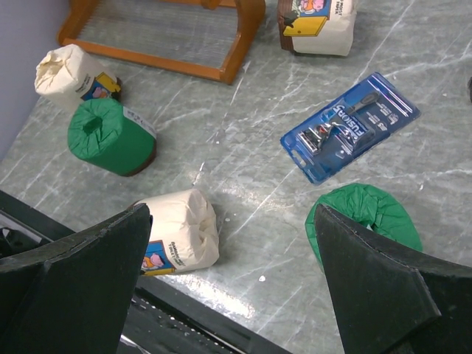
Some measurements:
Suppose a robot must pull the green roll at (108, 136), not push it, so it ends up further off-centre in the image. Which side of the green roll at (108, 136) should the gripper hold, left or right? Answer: left
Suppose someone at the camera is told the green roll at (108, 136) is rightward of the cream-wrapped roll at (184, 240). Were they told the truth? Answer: no
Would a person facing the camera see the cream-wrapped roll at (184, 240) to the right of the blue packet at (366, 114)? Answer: yes
